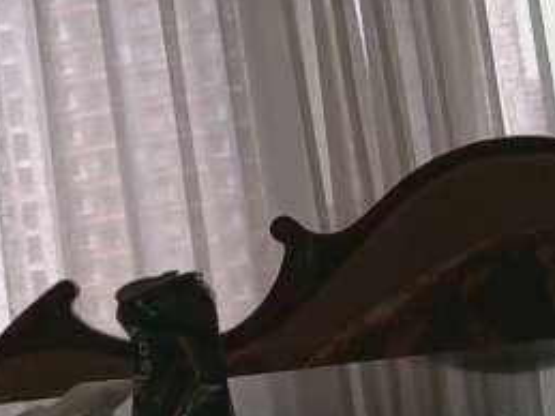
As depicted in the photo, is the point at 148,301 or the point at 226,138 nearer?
the point at 148,301

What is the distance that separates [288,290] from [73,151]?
1010 mm

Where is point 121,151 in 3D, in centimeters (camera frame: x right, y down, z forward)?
(-48.6, -17.6, 260.3)

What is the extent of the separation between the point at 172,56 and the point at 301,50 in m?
0.396

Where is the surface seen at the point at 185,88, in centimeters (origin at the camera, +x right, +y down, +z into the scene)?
(-28.4, -36.6, 259.3)

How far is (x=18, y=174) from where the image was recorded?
2.631 metres

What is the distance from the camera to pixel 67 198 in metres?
2.613

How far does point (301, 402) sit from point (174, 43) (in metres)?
2.156

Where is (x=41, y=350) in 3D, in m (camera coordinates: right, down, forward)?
(-0.566, 0.343, 1.986)

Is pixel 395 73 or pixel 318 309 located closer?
pixel 318 309

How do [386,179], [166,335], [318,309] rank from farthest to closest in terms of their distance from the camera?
[386,179], [318,309], [166,335]

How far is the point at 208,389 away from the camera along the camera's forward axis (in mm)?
458

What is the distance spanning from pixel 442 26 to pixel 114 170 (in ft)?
3.569

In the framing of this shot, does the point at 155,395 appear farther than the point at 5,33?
No

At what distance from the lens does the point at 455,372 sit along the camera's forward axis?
0.602m

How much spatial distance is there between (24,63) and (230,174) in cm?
75.0

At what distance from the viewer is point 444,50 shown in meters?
2.541

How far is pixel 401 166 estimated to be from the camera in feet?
8.270

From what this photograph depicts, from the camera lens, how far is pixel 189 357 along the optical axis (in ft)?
1.535

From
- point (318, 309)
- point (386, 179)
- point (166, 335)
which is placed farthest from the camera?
point (386, 179)

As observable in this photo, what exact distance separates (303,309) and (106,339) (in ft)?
1.532

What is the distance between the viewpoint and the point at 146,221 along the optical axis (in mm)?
2588

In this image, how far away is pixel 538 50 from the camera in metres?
2.511
